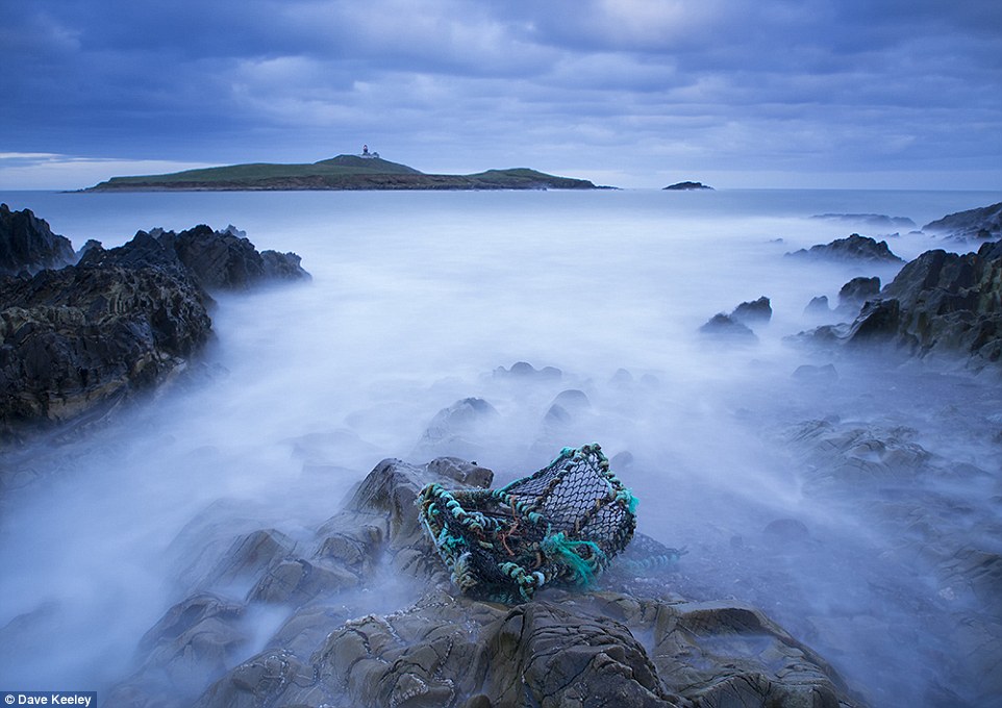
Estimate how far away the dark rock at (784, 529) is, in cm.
463.1
